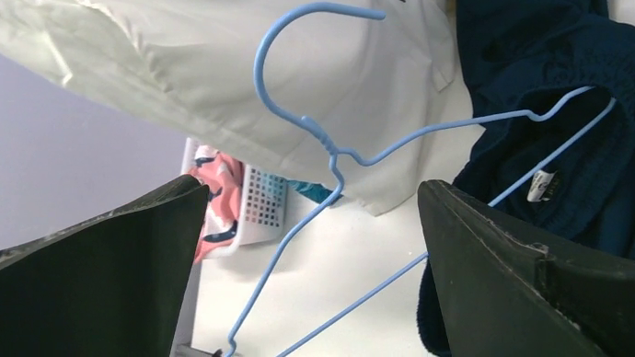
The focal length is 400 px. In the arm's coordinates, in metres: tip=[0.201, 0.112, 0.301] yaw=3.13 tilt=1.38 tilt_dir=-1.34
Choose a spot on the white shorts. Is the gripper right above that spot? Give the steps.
White shorts: pixel (207, 26)
Where the gripper would land: (591, 247)
Offset right in the picture ≈ -0.118 m
Offset up in the picture ≈ 0.141 m
Picture right, in the arm's axes = (cos(yaw), sin(yaw)) = (cos(3.13), sin(3.13)) = (-1.000, 0.012)
Picture up, in the arm's axes = (-sin(yaw), cos(yaw)) = (-0.012, -1.000)
Move = offset right * picture right + offset up * picture up = -0.118 * (-1.000, 0.012) + 0.141 * (-0.012, -1.000) = (0.116, -0.142) m
New position = tip + move = (0.201, 0.112) + (0.116, -0.142) = (0.317, -0.030) m
Length of the move = sqrt(0.116^2 + (-0.142)^2) = 0.183 m
Lined up (within 0.02 m)? 0.183 >= 0.02, so no
